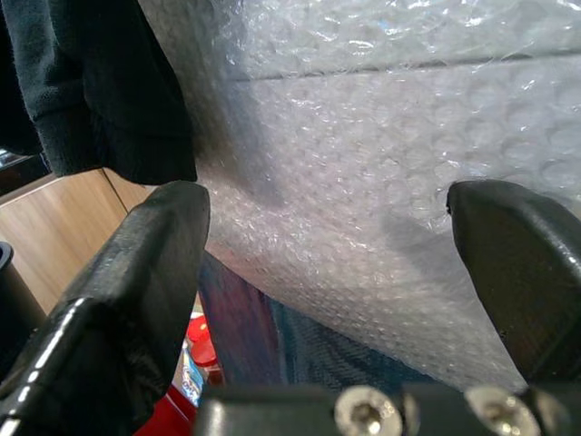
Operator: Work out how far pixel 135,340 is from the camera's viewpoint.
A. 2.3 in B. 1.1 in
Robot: A
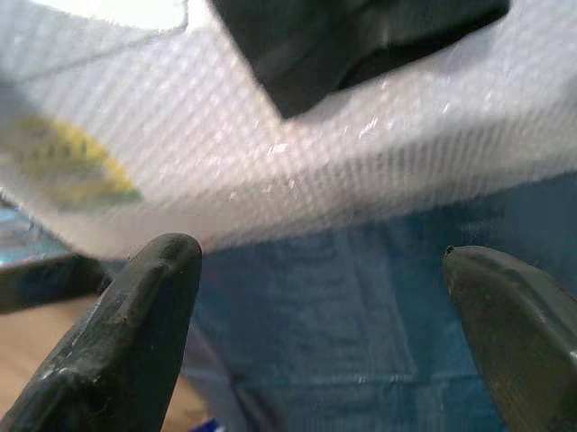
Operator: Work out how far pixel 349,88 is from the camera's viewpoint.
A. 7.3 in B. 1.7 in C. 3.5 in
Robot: A
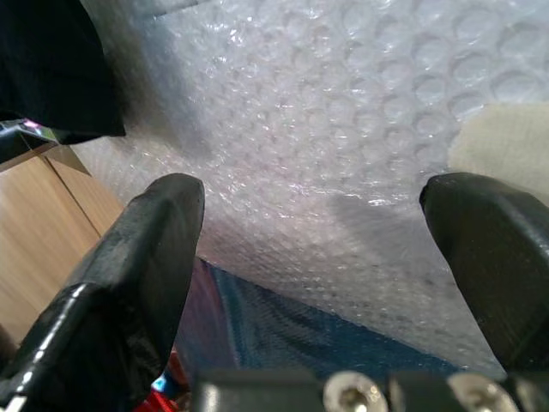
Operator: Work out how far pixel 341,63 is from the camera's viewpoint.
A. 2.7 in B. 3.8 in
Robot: B
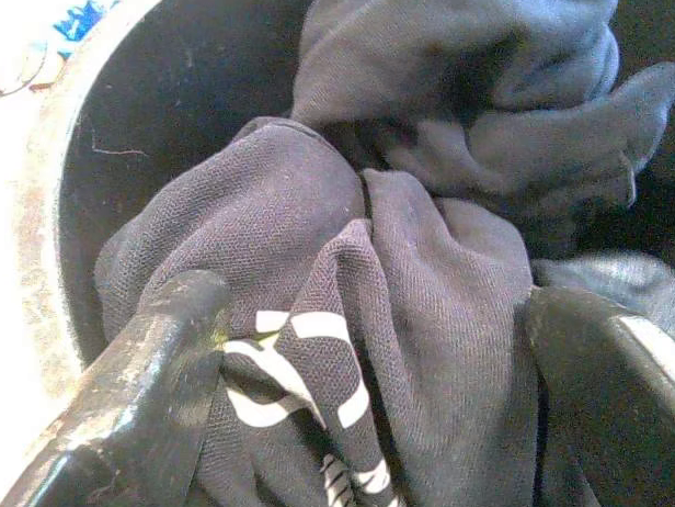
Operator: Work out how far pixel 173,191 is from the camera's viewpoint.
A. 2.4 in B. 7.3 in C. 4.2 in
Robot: C
